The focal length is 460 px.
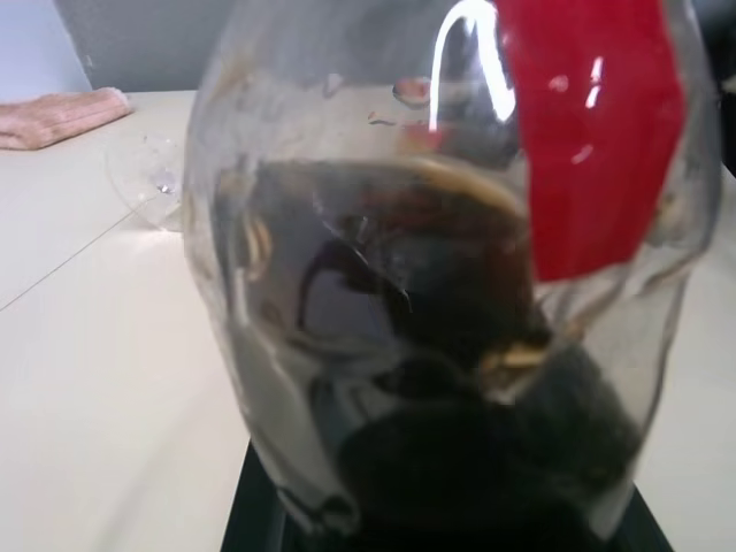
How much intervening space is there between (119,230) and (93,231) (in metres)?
0.020

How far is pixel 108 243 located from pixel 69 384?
13.8 centimetres

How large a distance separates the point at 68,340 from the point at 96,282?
2.14 inches

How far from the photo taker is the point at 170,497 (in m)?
0.157

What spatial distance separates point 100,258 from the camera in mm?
299

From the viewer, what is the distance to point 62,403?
0.197 meters

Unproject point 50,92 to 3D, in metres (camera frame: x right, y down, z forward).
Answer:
(-0.530, -0.309, 0.757)

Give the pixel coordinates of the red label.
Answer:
(590, 128)

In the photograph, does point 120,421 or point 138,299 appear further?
point 138,299

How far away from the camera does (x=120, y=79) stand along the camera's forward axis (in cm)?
82.3

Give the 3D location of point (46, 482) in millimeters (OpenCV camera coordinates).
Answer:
(-117, 75, 166)

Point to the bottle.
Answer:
(443, 277)

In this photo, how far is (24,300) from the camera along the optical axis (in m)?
0.266

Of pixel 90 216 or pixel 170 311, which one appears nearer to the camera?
pixel 170 311

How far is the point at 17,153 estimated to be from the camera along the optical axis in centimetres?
52.5

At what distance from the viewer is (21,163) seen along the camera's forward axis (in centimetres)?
48.5

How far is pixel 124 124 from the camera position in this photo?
0.575 meters

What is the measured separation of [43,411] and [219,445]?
85mm

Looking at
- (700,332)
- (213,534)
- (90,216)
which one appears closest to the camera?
(213,534)
